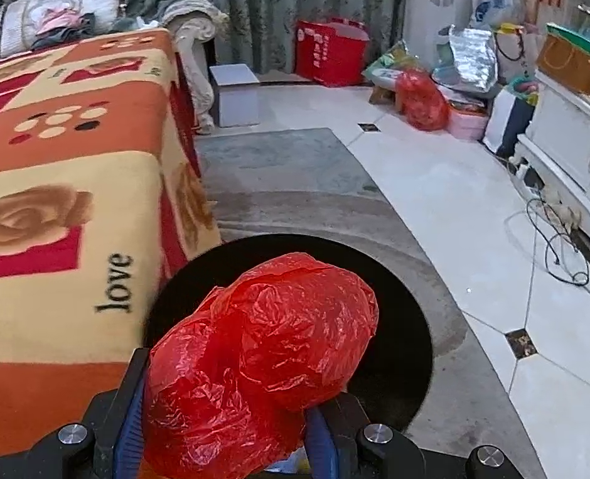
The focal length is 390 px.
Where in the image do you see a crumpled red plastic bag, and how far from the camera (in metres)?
(257, 369), 0.085 metres

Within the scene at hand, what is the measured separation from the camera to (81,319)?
22.5 centimetres

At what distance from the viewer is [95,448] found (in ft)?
0.213

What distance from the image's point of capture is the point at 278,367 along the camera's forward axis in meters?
0.084

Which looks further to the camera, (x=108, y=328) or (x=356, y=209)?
(x=356, y=209)

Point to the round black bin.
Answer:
(395,350)

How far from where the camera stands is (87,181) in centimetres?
34.9

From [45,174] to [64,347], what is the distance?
244 mm

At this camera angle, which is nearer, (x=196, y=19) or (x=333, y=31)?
(x=196, y=19)

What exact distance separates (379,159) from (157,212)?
1225 mm

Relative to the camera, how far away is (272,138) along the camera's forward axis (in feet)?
4.898

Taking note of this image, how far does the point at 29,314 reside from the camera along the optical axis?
0.221 m

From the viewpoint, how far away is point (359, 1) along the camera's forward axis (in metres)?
2.025

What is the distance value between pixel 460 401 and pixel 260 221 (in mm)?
704

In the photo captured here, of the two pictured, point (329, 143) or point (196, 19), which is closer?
point (196, 19)

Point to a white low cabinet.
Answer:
(589, 156)

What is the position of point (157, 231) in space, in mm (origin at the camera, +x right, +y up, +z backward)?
(-122, 7, -330)

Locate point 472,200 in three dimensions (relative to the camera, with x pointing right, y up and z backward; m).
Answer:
(0.653, 0.145, -1.306)

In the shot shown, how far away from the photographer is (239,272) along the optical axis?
1.027 feet

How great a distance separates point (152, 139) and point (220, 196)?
734mm

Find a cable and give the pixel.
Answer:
(558, 237)

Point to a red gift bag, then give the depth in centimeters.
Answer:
(329,52), 192.1 centimeters
